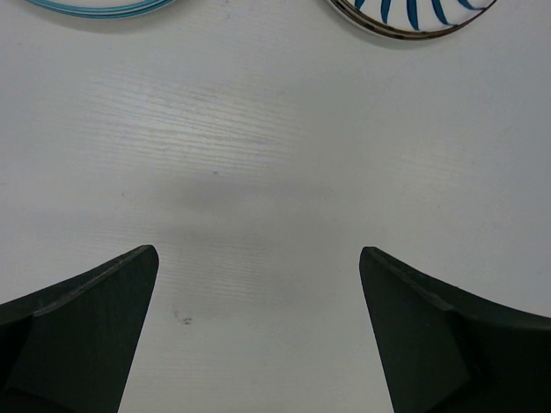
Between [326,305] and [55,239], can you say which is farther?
[326,305]

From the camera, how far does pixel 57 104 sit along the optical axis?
252 mm

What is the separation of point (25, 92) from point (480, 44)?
0.38 m

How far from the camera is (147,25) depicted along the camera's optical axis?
0.847 feet

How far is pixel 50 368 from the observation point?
3.01 inches

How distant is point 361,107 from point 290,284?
16.6cm

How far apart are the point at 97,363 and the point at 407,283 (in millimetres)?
92

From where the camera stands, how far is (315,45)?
28.4 cm

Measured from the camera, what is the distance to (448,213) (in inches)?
12.86

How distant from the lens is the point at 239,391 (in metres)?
0.31

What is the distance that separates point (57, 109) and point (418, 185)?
30.5 cm

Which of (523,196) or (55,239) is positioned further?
(523,196)

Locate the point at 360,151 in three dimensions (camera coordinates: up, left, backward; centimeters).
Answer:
(4.8, -7.4, -30.2)

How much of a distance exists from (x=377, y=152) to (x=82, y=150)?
0.24m

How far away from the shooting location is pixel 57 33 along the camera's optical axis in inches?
9.72

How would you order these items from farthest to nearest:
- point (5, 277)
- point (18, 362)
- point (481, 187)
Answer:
point (481, 187), point (5, 277), point (18, 362)

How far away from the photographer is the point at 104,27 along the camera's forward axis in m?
0.25

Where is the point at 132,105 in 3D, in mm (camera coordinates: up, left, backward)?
(78, 110, -262)

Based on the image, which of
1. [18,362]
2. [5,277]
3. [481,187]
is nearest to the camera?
[18,362]

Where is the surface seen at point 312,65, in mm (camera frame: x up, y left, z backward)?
(116, -31, -286)

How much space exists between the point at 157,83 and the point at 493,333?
0.879 ft

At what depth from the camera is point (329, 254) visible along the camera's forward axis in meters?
0.31

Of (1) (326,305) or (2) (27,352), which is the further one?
(1) (326,305)
